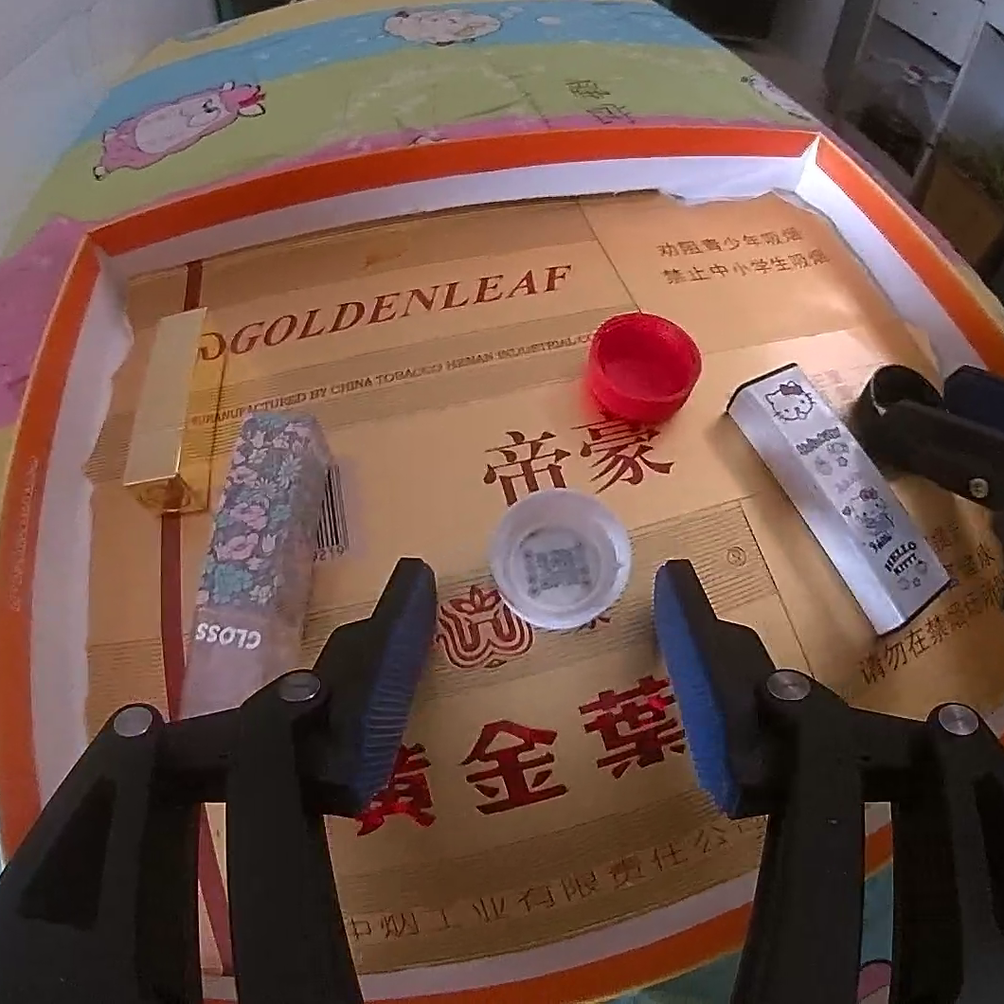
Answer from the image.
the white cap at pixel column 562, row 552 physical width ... 1.2 in.
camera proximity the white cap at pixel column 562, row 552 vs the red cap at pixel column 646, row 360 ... The white cap.
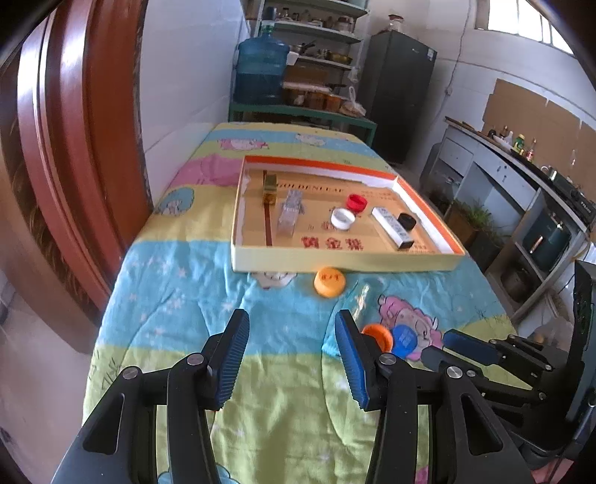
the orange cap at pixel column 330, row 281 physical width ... 1.2 in.
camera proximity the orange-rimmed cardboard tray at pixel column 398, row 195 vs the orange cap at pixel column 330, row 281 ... The orange cap.
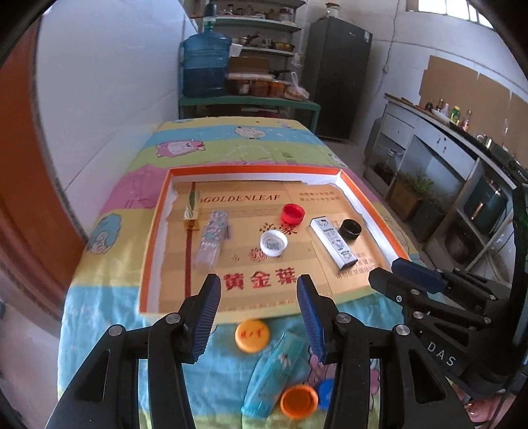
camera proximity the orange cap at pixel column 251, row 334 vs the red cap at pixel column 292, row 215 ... The orange cap.
